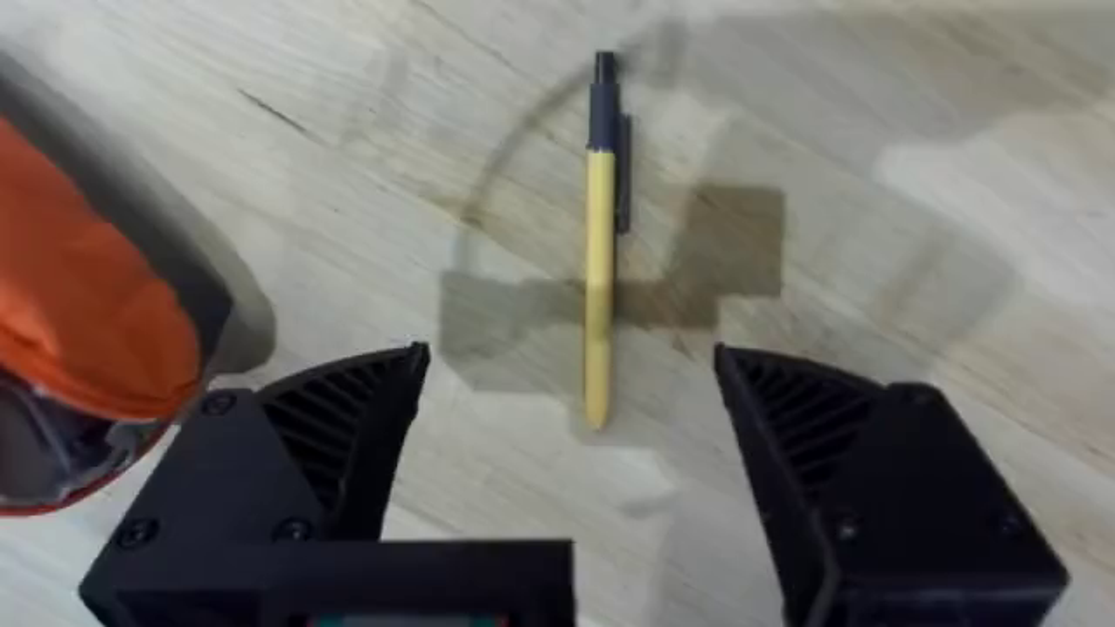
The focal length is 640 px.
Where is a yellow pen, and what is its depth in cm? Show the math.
Location: (605, 201)
Endpoints: (600, 427), (611, 53)
Size in the image = sqrt((611 - 600)^2 + (427 - 53)^2) = 374 px
Physical size: about 14.7 cm
Depth = focal length * physical size / size in the image = 640 * 14.7 / 374 = 25.2 cm
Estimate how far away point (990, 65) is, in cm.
21.6
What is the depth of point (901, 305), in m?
0.24
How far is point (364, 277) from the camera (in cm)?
27.0
